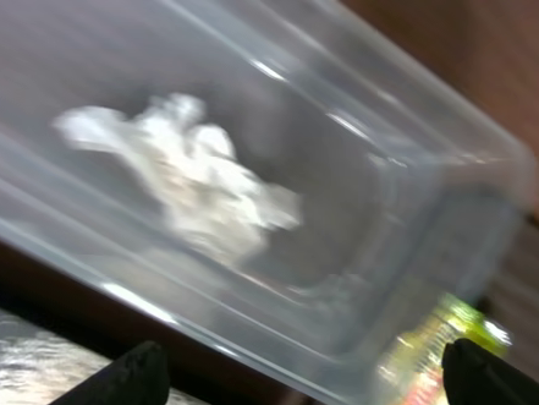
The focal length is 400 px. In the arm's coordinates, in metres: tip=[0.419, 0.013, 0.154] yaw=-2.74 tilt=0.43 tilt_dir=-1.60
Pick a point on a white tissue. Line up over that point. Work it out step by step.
White tissue: at (227, 207)
Spot straight below the gripper: (253, 258)
Gap right in the picture ≈ -0.015 m
Gap up in the picture ≈ 0.033 m
Picture right, in the arm's axes = (cos(yaw), sin(yaw)) = (cos(-2.74), sin(-2.74)) = (-0.920, -0.391)
Picture up, in the arm's axes = (-sin(yaw), cos(yaw)) = (0.391, -0.920)
Move = gap right × picture right + gap up × picture up = -0.015 × (-0.920, -0.391) + 0.033 × (0.391, -0.920) = (0.027, -0.024) m
Goal = tip + move = (0.419, 0.013) + (0.027, -0.024) = (0.446, -0.011) m
Length of the move = √(0.027² + (-0.024)²) = 0.036 m
Lined up before moving (within 0.02 m)? 0.036 ≥ 0.02, so no
